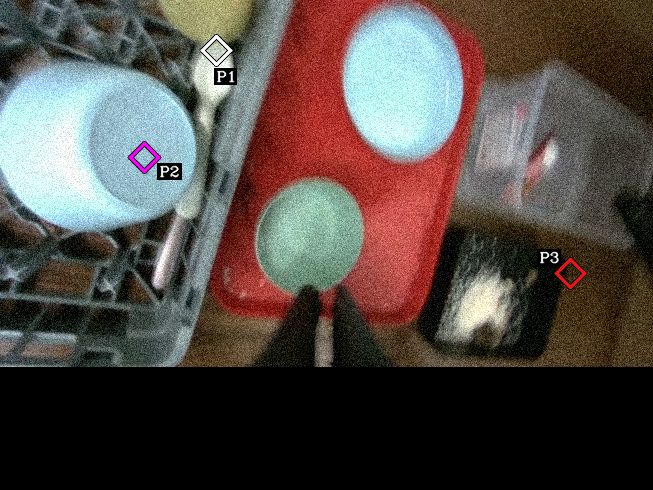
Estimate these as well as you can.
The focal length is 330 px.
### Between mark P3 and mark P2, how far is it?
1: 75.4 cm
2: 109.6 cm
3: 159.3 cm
1

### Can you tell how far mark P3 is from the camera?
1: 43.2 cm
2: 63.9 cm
2

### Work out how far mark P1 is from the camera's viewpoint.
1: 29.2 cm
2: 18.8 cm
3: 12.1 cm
1

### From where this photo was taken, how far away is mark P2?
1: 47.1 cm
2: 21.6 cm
2

